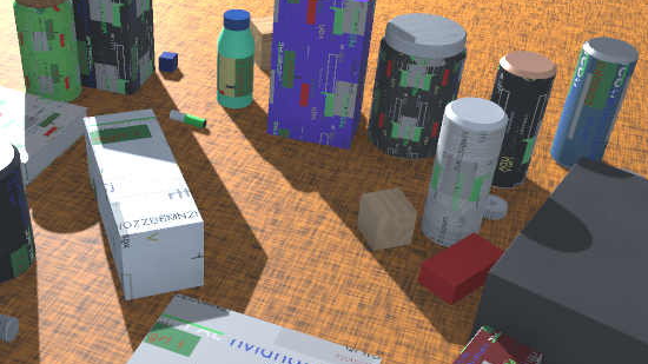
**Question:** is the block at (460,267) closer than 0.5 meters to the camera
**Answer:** Nope.

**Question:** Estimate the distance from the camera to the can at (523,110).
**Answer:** 0.78 meters.

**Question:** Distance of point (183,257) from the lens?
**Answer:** 0.65 meters.

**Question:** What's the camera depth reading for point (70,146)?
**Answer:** 0.83 meters.

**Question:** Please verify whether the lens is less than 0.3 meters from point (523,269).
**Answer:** Nope.

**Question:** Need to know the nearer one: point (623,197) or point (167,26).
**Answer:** Point (623,197).

